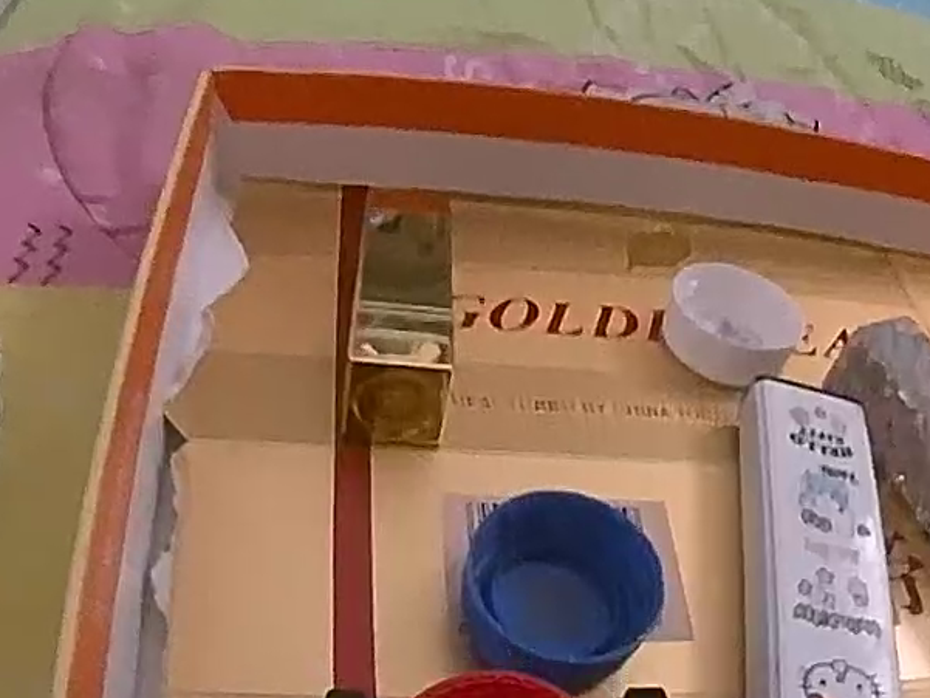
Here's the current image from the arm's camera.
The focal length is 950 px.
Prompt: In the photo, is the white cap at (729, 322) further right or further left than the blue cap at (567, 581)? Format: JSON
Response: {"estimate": "right"}

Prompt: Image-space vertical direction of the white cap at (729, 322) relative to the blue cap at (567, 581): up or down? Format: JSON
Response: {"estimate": "up"}

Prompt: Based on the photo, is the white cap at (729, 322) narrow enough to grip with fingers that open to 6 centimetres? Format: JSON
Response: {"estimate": true}

